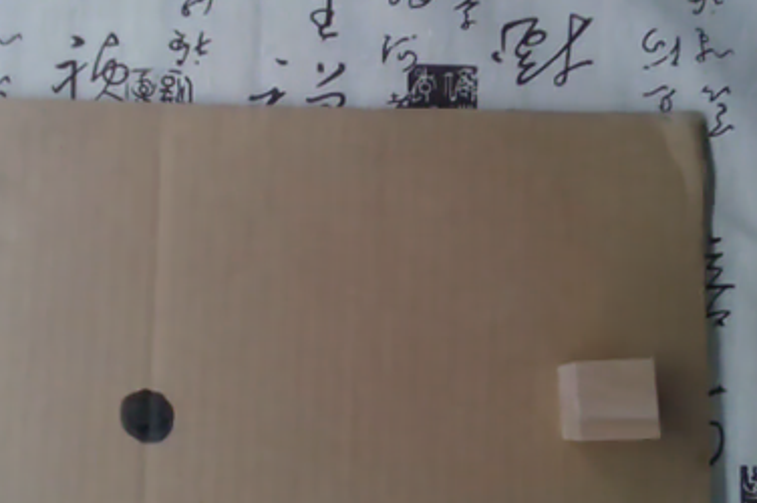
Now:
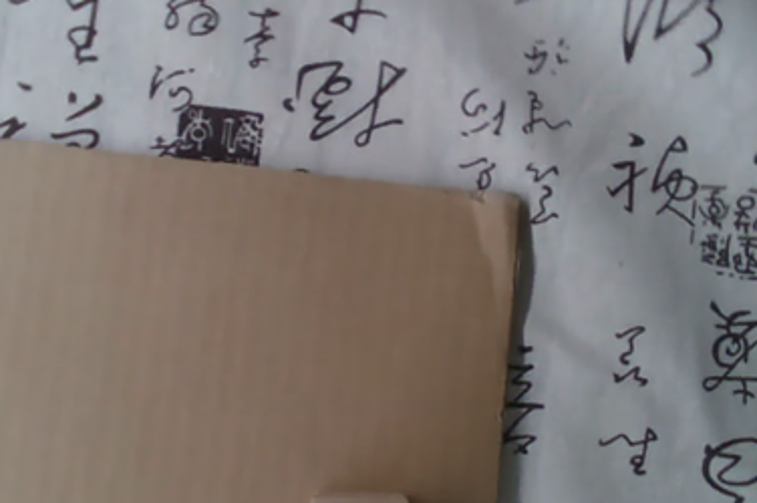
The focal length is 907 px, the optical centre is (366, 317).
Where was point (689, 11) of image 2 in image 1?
out of view
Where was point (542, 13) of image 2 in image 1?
out of view
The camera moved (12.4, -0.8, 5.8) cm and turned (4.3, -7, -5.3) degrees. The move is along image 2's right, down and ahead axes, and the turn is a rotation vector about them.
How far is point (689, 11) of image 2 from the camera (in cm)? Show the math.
Same point in image 1: out of view, so can't triangulate
Depth: about 31.6 cm
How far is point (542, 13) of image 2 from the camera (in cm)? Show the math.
Same point in image 1: out of view, so can't triangulate
Depth: about 32.4 cm
